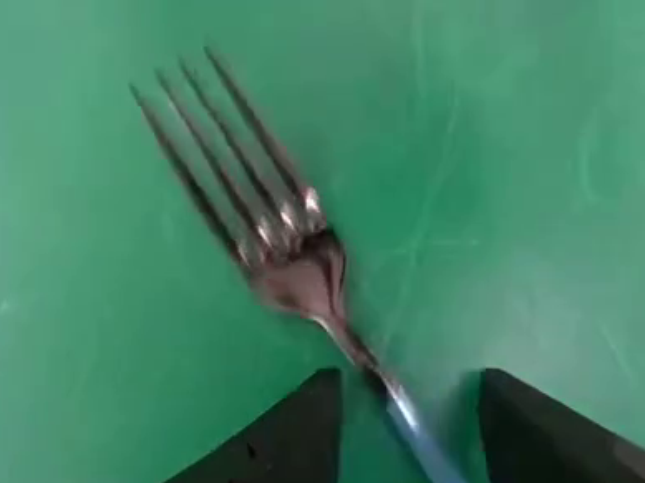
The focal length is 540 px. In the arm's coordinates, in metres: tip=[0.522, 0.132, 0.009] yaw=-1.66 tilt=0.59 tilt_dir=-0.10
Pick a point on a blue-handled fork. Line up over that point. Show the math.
Blue-handled fork: at (319, 299)
Where the gripper would land: (411, 394)
Gap right in the image ≈ -0.019 m
Gap up in the image ≈ 0.019 m
Image right, in the arm's axes = (cos(yaw), sin(yaw)) = (cos(-1.66), sin(-1.66)) = (-0.089, -0.996)
Image up, in the arm's axes = (-sin(yaw), cos(yaw)) = (0.996, -0.089)
Move = gap right × image right + gap up × image up = -0.019 × (-0.089, -0.996) + 0.019 × (0.996, -0.089) = (0.021, 0.017) m
Target = tip + move = (0.522, 0.132) + (0.021, 0.017) = (0.543, 0.149) m
Distance to move = √(0.021² + 0.017²) = 0.027 m
Lined up already (within 0.02 m)? 0.027 ≥ 0.02, so no
